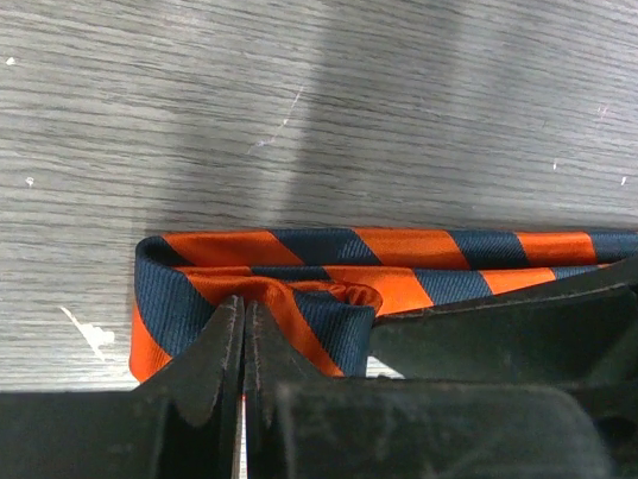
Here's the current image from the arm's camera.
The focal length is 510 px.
Measured from the camera, pixel 133,345 is 0.149 m away.
Measured from the camera, pixel 336,164 is 0.160 m away.
Measured from the camera, pixel 106,55 is 0.124 m away.
Measured from the camera, pixel 580,126 is 0.189 m away.
